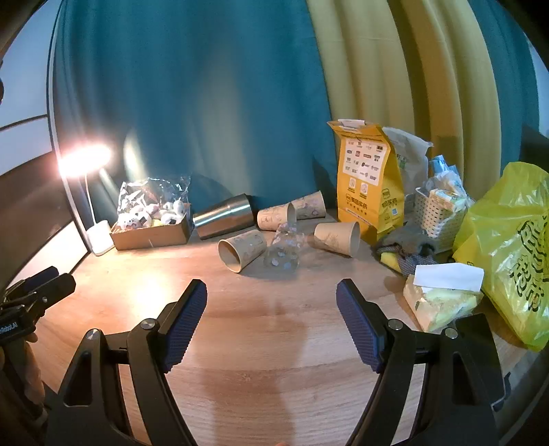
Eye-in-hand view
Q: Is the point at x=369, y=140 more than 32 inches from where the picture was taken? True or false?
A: false
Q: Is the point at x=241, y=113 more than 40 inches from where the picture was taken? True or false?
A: false
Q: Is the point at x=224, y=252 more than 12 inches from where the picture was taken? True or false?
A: true
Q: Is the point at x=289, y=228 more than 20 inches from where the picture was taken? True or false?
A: false
